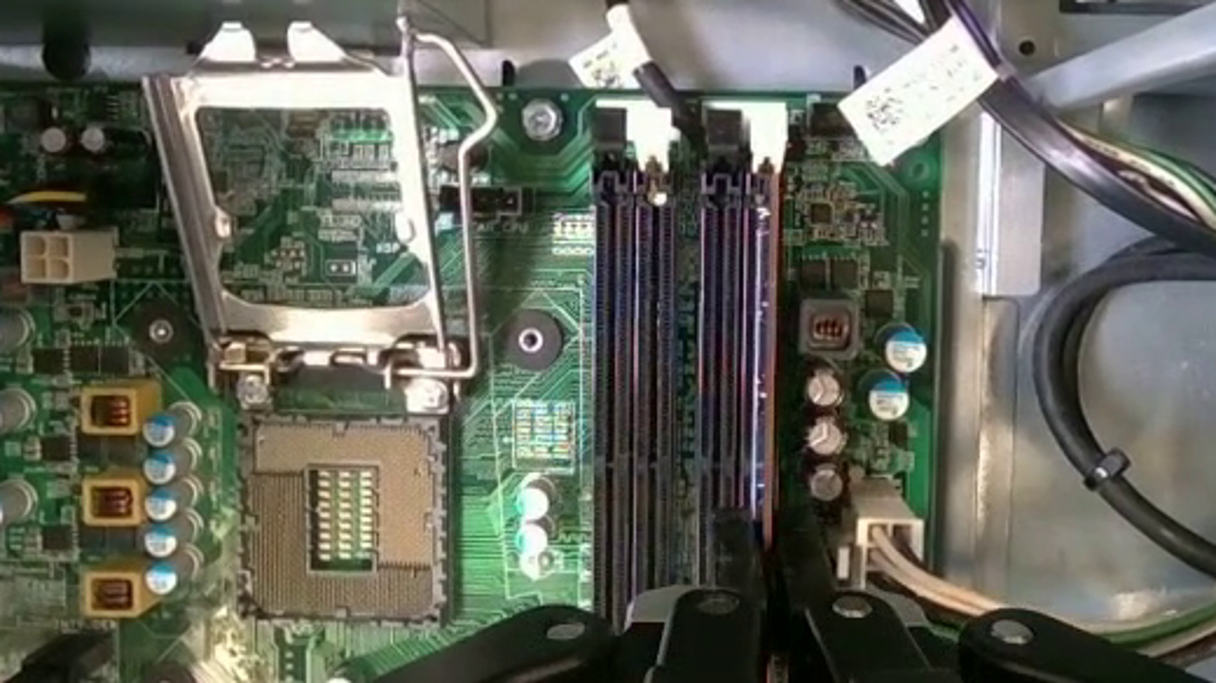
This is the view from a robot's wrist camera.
Question: For the open CPU socket at pixel (344, 511), is its width over 20 mm?
Answer: Yes

Question: depth of the open CPU socket at pixel (344, 511)
(Unit: millimetres) Roughly is fine.
Answer: 186 mm

Question: i need the depth for the ram at pixel (763, 361)
(Unit: millimetres) Roughly is fine.
Answer: 172 mm

Question: What distance separates the ram at pixel (763, 361) from the open CPU socket at pixel (344, 511)? (Unit: millimetres) Roughly is fine.
Answer: 91 mm

